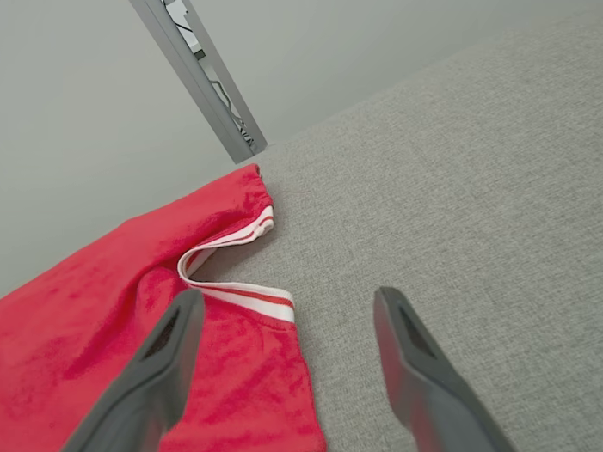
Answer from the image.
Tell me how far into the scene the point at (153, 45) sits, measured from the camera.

About 60.3 cm.

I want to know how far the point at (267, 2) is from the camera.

About 59.8 cm.

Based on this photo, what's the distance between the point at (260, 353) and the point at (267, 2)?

About 54.3 cm.

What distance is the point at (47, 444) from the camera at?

About 21.0 cm.

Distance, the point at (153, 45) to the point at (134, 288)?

About 46.9 cm.

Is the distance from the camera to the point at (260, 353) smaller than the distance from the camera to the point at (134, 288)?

Yes.

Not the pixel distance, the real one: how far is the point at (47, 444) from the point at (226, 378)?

About 11.2 cm.

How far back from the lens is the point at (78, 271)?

About 29.9 cm.

